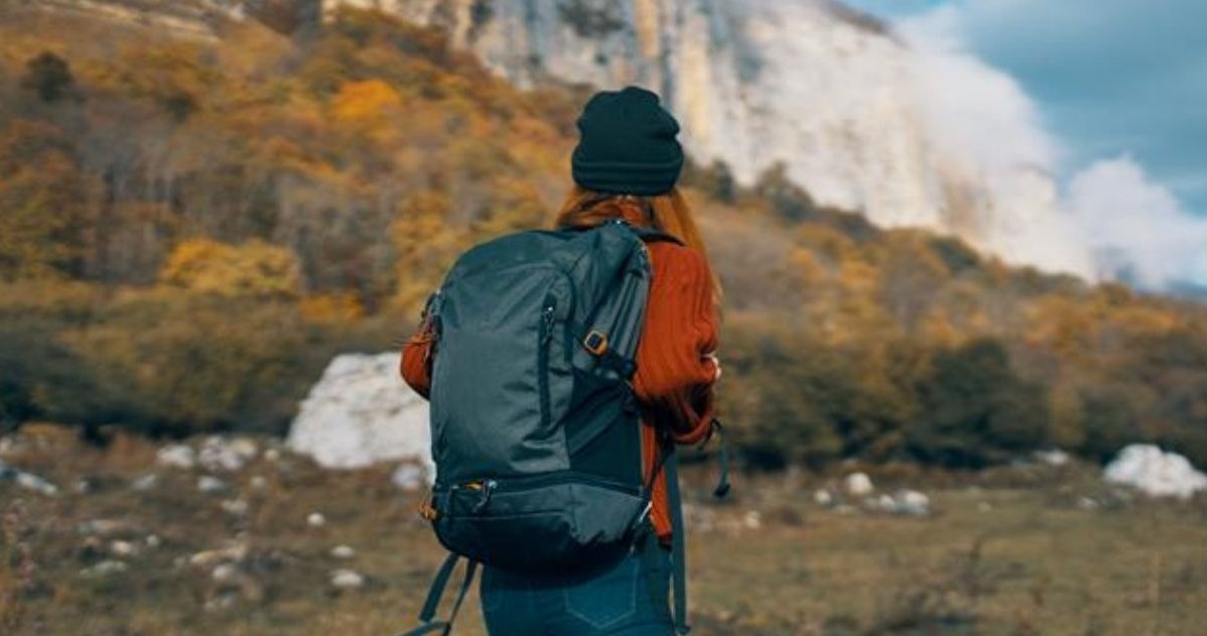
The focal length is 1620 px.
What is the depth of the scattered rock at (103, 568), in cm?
1023.4
